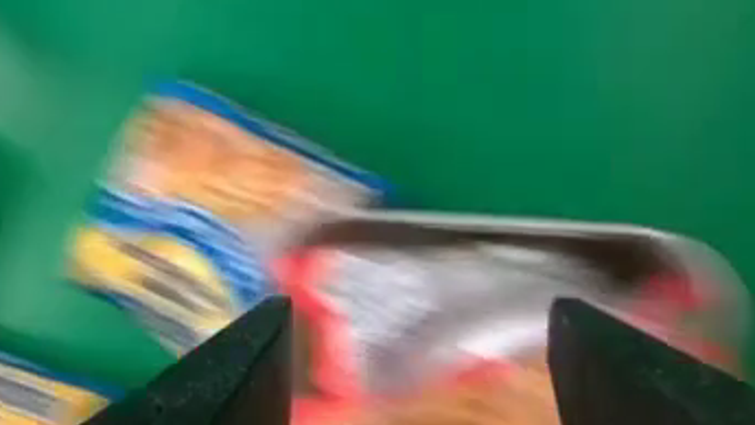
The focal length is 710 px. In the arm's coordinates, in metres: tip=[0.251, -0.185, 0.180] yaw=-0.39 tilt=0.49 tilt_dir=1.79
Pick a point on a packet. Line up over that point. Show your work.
Packet: at (217, 187)
Going straight down, the gripper lands at: (501, 284)
Error right in the image ≈ -0.121 m
Error up in the image ≈ 0.036 m
Image right, in the arm's axes = (cos(yaw), sin(yaw)) = (cos(-0.39), sin(-0.39)) = (0.925, -0.380)
Image up, in the arm's axes = (-sin(yaw), cos(yaw)) = (0.380, 0.925)
Move = error right × image right + error up × image up = -0.121 × (0.925, -0.380) + 0.036 × (0.380, 0.925) = (-0.098, 0.079) m
New position = tip + move = (0.251, -0.185) + (-0.098, 0.079) = (0.153, -0.106) m
Distance to move = √((-0.098)² + 0.079²) = 0.126 m
Lined up already (within 0.02 m)? 0.126 ≥ 0.02, so no
